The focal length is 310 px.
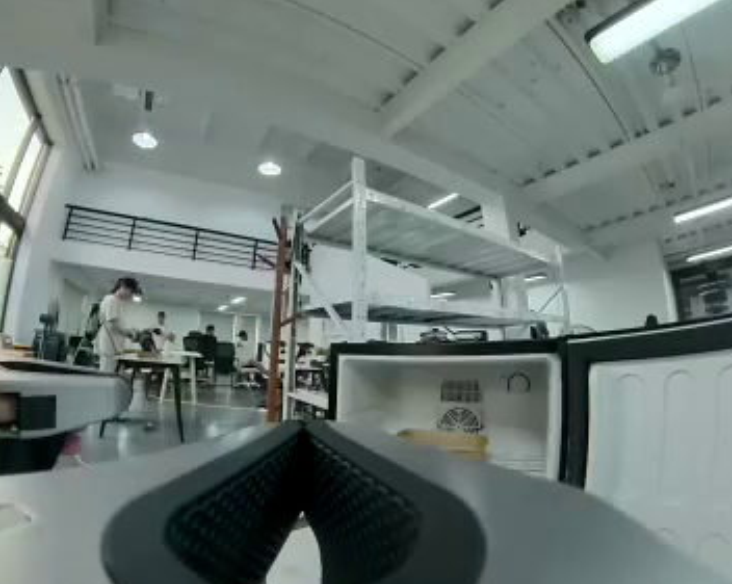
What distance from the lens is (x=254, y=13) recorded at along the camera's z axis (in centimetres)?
120.9

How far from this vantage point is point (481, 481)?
7.1 cm

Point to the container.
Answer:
(443, 441)

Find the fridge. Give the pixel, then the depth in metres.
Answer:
(369,381), 0.679 metres

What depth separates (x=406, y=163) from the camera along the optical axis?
2293 mm

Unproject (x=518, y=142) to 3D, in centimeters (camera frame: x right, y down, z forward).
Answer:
(130.7, -121.4, 239.0)

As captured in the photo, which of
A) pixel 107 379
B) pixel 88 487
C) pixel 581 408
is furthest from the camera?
pixel 581 408

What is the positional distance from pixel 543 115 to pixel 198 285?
5954 mm

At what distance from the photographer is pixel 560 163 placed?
2.651 m

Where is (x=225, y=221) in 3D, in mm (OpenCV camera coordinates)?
(-2939, -1490, 6069)

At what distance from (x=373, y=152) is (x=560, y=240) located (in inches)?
110.10

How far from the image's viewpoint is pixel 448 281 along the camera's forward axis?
4890mm

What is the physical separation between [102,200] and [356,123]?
6155mm

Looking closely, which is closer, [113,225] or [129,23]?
[129,23]

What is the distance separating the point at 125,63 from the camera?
1134mm

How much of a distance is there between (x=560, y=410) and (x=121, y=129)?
20.504 ft

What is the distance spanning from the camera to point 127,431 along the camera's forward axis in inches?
90.68

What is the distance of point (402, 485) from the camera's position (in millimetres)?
71

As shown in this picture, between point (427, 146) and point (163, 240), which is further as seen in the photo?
point (163, 240)
